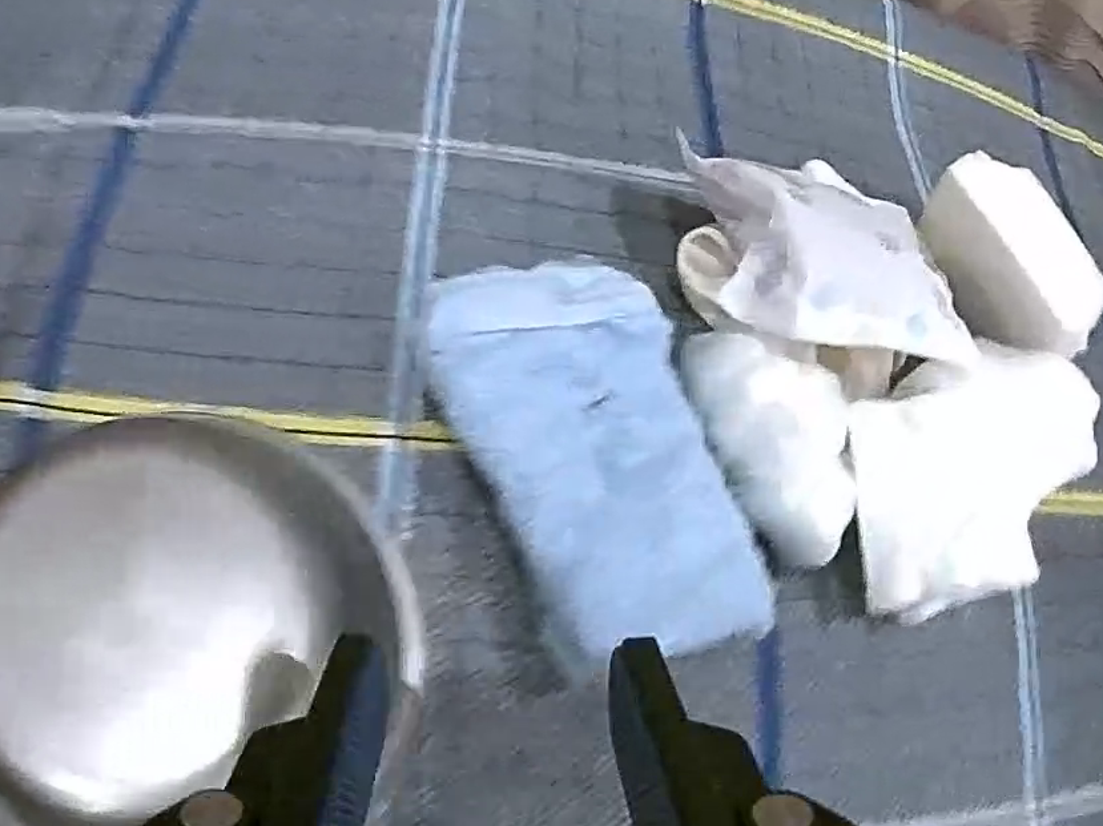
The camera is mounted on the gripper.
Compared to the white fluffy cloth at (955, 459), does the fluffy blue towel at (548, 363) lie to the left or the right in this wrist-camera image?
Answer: left
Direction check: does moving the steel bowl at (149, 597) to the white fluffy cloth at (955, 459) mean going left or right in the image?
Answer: right
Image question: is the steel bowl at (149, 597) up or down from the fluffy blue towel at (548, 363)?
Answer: down
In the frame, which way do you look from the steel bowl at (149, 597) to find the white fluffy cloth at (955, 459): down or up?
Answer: up
